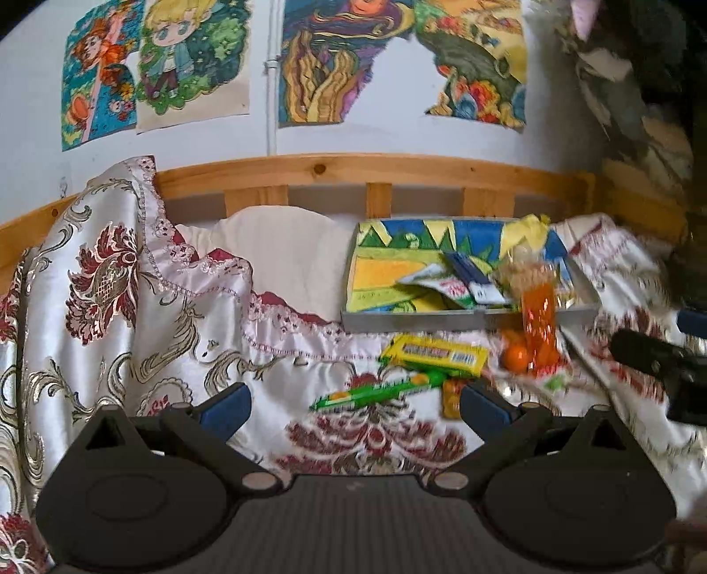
Q: Where along the depth axis is the white pillow seen at [283, 256], counting from the camera? Use centimetres. Leave out the unit.
A: 48.1
Q: From the camera, how far is the satin floral bedspread seen at [111, 309]? Use centimetres. Leave out the unit.
A: 25.0
Q: Distance from camera: which is greater, the green stick pack seen at [380, 391] or the grey tray seen at [460, 317]?
A: grey tray
Q: From the camera's point of view, is the wooden bed rail seen at [354, 170] more than 30 centimeters away?
A: yes
Q: depth of the orange ball seen at [515, 356]
Use centimetres. Leave out the unit.
A: 32.8
